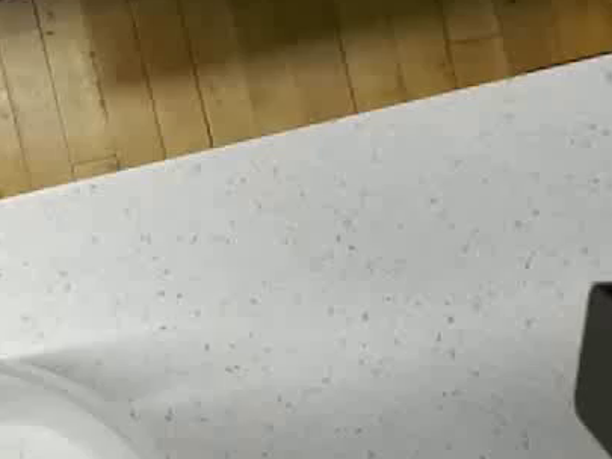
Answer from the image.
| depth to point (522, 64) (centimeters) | 130.1 |
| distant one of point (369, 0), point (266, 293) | point (369, 0) |
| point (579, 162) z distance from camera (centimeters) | 48.1 |
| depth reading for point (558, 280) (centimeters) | 48.6 |
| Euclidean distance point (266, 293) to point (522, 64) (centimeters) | 87.8 |
